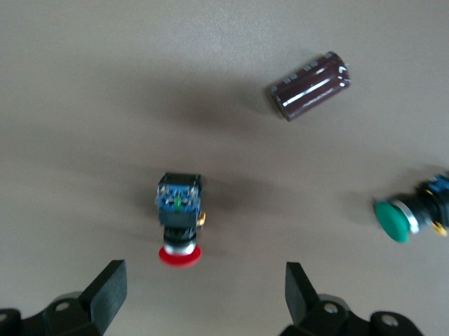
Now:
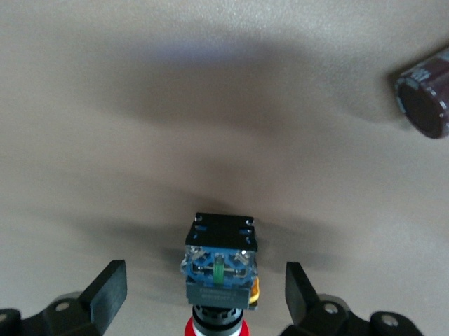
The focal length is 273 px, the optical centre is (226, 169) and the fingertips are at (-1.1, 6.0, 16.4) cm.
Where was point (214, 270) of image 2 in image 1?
[175, 202]
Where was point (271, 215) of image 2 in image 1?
[211, 173]
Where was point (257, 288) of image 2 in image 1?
[204, 218]
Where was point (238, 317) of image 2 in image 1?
[192, 237]
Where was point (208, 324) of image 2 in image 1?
[173, 239]
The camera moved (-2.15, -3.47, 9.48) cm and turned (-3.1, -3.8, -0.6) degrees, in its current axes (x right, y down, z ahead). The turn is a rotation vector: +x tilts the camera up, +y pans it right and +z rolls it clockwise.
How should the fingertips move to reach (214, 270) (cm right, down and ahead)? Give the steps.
Same point in image 1: (175, 202)
Lens distortion: small
With the camera's turn undone = (175, 202) rotated by (3.1, 3.8, 0.6) degrees = (193, 186)
Shift in y = 186 − 270 = -84 px
Pixels from centre = 186 − 169 = 17 px
Depth = (focal length × move down − pixels from centre × move ahead) / shift = (273 × (-3.47) − 17 × 9.48) / (-84) = (-947.31 − 161.16) / (-84) = -1108.47 / (-84) = 13.2 cm
Right of the camera = (x − centre x) × depth / focal length = (214 − 226) × 13.2 / 273 = -0.6 cm
Down from the camera = (y − centre y) × depth / focal length = (270 − 169) × 13.2 / 273 = 4.9 cm
From the fingertips = (right, down, depth) − fingertips = (-0.6, 4.9, 13.2) − (-1.1, 6.0, 16.4) = (0.5, -1.1, -3.2) cm
Between the fingers? maybe
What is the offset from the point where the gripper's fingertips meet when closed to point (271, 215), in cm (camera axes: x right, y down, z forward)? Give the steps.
Same point in image 1: (211, 173)
Lens distortion: small
With the camera's turn undone = (211, 173) rotated by (3.1, 3.8, 0.6) degrees = (229, 158)
Shift in y = 158 − 215 = -57 px
Pixels from centre = 158 − 169 = -11 px
Depth = (focal length × move down − pixels from centre × move ahead) / shift = (273 × (-3.47) − (-11) × 9.48) / (-57) = (-947.31 − (-104.28)) / (-57) = -843.03 / (-57) = 14.8 cm
Right of the camera = (x − centre x) × depth / focal length = (271 − 226) × 14.8 / 273 = 2.4 cm
Down from the camera = (y − centre y) × depth / focal length = (215 − 169) × 14.8 / 273 = 2.5 cm
From the fingertips = (right, down, depth) − fingertips = (2.4, 2.5, 14.8) − (-1.1, 6.0, 16.4) = (3.5, -3.5, -1.6) cm
Between the fingers? no
